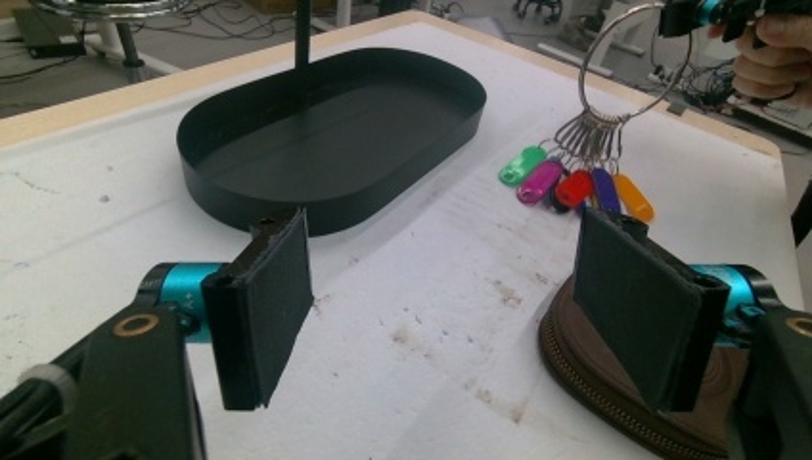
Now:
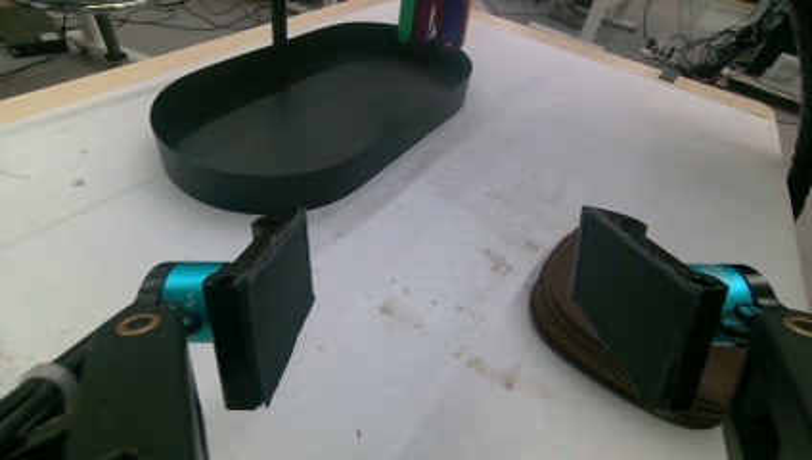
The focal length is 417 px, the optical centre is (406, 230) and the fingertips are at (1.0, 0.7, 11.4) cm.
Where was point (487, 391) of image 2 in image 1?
[495, 425]
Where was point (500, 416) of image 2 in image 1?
[508, 450]
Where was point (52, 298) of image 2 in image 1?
[78, 314]
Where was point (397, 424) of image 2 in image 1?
[408, 454]
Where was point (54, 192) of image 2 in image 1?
[81, 208]
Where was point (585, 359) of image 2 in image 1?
[591, 397]
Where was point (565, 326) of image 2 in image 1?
[573, 363]
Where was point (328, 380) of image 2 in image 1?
[342, 407]
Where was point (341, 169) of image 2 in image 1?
[358, 195]
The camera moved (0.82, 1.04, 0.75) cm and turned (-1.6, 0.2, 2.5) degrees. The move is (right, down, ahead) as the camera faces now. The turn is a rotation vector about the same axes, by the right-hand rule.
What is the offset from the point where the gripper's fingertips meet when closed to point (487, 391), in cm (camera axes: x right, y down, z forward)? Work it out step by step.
Same point in image 1: (495, 425)
Lens distortion: small
Corrected for the turn = (495, 425) rotated by (1.6, -0.2, -2.5) degrees = (500, 407)
Disparity in y = 407 − 391 = 16 px
Pixels from centre = 407 − 230 = 177 px
Depth = (focal length × move down − pixels from centre × move ahead) ÷ disparity = (417 × 1.04 − 177 × 0.75) ÷ 16 = (433.68 − 132.75) ÷ 16 = 300.93 ÷ 16 = 18.8 cm
Right of the camera = (x − centre x) × depth ÷ focal length = (487 − 406) × 18.8 ÷ 417 = 3.7 cm
Down from the camera = (y − centre y) × depth ÷ focal length = (391 − 230) × 18.8 ÷ 417 = 7.3 cm
From the fingertips = (right, down, depth) − fingertips = (3.7, 7.3, 18.8) − (1.0, 0.7, 11.4) = (2.7, 6.6, 7.4) cm
Between the fingers? no
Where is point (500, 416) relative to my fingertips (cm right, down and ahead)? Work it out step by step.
Same point in image 1: (508, 450)
Lens distortion: small
Corrected for the turn = (508, 450) rotated by (1.6, -0.2, -2.5) degrees = (514, 431)
Disparity in y = 431 − 416 = 15 px
Pixels from centre = 431 − 230 = 201 px
Depth = (focal length × move down − pixels from centre × move ahead) ÷ disparity = (417 × 1.04 − 201 × 0.75) ÷ 15 = (433.68 − 150.75) ÷ 15 = 282.93 ÷ 15 = 18.9 cm
Right of the camera = (x − centre x) × depth ÷ focal length = (500 − 406) × 18.9 ÷ 417 = 4.3 cm
Down from the camera = (y − centre y) × depth ÷ focal length = (416 − 230) × 18.9 ÷ 417 = 8.4 cm
From the fingertips = (right, down, depth) − fingertips = (4.3, 8.4, 18.9) − (1.0, 0.7, 11.4) = (3.3, 7.7, 7.5) cm
Between the fingers? no
